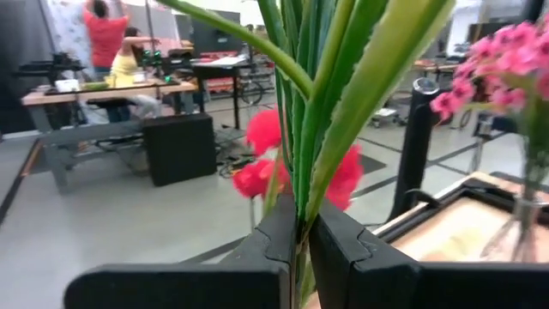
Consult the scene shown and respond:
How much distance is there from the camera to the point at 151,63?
9.032 feet

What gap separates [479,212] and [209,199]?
1.995 meters

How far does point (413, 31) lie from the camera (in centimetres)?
6.2

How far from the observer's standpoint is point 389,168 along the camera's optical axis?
2.905m

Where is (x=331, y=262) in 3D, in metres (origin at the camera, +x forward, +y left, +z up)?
(0.070, -0.014, -0.026)

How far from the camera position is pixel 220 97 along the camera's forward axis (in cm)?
485.8

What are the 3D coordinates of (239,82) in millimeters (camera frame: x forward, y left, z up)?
(3538, 475, 948)

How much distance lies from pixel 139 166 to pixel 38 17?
1643 millimetres

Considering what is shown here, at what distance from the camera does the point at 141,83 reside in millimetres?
2499

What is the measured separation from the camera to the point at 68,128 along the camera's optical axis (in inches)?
92.06

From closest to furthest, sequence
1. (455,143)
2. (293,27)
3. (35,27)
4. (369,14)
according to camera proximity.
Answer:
1. (369,14)
2. (293,27)
3. (35,27)
4. (455,143)

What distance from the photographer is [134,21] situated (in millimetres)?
2894

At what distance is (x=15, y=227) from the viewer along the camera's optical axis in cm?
194.8

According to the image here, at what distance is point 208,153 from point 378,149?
6.715 ft

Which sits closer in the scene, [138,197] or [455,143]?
[138,197]

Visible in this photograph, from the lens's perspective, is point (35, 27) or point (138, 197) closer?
point (138, 197)

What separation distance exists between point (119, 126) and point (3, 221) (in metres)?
1.050
